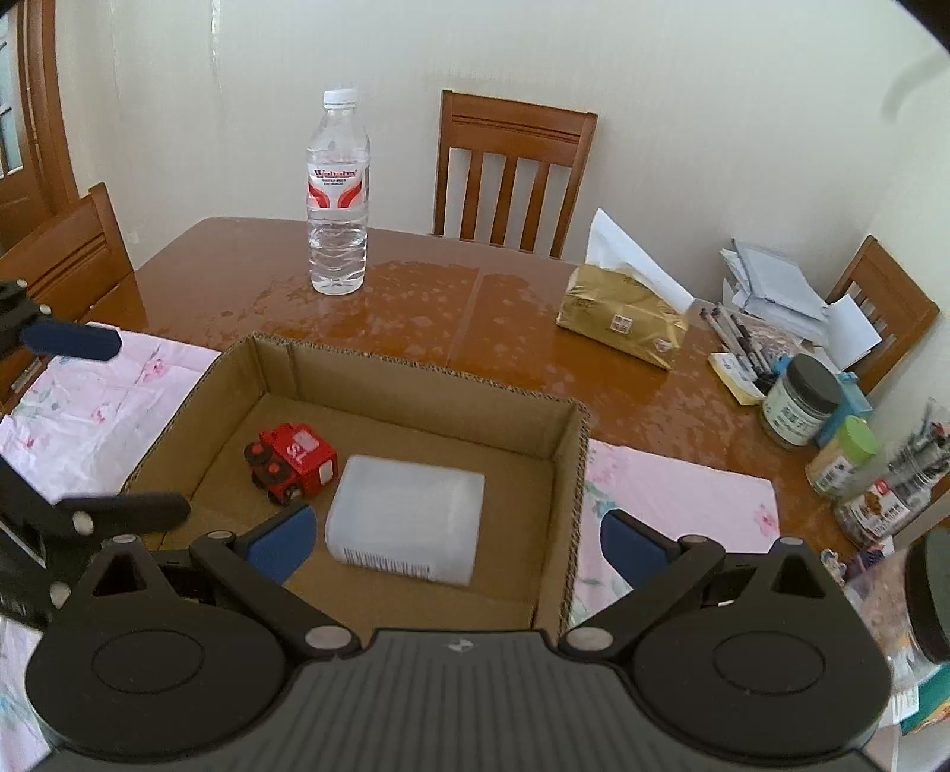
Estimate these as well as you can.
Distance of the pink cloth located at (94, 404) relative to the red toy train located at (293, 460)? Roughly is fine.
26 cm
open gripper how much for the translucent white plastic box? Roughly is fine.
8 cm
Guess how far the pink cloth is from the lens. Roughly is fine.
32 cm
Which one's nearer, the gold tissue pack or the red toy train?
the red toy train
